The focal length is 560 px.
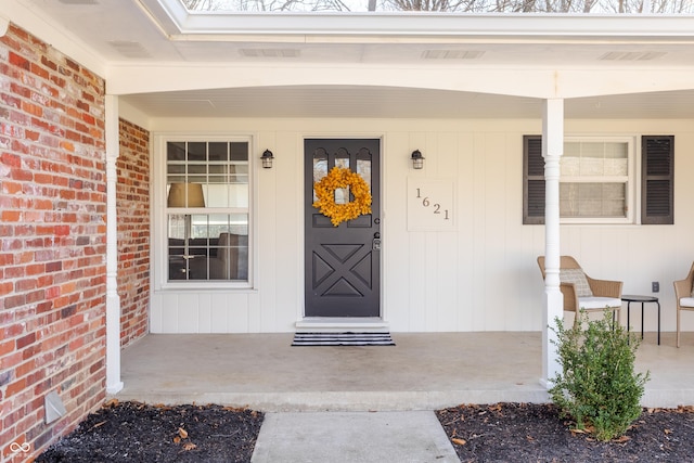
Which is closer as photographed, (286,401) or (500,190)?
(286,401)

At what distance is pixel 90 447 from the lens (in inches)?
127

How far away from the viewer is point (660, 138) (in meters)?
6.02

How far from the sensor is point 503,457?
125 inches

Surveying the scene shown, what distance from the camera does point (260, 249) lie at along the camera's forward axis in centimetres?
596

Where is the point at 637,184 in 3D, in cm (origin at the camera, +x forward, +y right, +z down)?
(603, 314, -50)

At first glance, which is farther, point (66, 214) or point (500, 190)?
point (500, 190)

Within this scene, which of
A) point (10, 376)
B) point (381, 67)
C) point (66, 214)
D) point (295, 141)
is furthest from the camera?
point (295, 141)

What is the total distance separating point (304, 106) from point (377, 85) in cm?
140

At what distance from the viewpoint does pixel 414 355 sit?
16.4 feet

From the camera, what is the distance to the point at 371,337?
564 centimetres

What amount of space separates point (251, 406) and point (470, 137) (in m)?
3.66

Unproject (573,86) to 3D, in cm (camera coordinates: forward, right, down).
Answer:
(409, 166, -107)

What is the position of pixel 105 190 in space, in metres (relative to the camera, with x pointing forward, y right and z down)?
(3.93, -1.70, -0.29)

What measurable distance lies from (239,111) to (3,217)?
3.08 m

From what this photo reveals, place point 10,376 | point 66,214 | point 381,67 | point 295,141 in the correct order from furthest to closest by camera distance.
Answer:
point 295,141
point 381,67
point 66,214
point 10,376

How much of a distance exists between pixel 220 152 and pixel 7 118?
3237 millimetres

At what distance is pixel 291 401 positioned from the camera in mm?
3918

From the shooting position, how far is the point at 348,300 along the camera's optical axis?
6102 millimetres

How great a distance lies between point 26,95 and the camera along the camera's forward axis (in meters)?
2.98

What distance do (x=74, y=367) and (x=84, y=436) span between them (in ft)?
1.38

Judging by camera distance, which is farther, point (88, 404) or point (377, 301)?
point (377, 301)

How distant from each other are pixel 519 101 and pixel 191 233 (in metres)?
3.60
